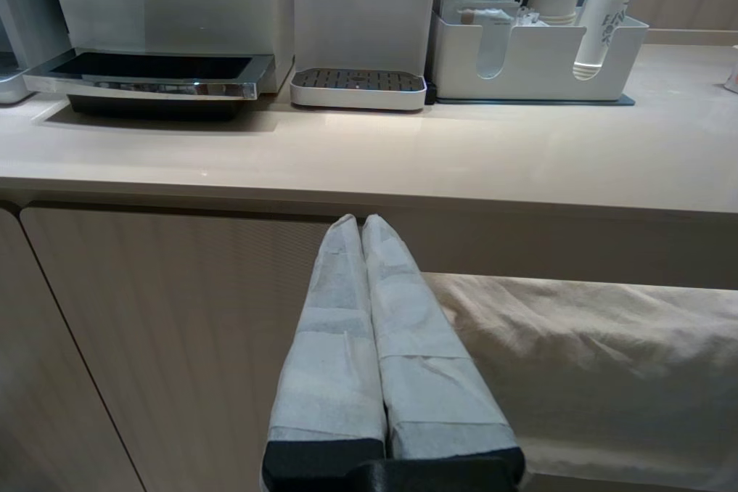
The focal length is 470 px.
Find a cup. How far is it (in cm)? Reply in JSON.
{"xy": [601, 17], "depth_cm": 62.9}
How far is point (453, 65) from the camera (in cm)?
65.3
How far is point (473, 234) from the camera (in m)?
0.496
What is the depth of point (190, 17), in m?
0.632
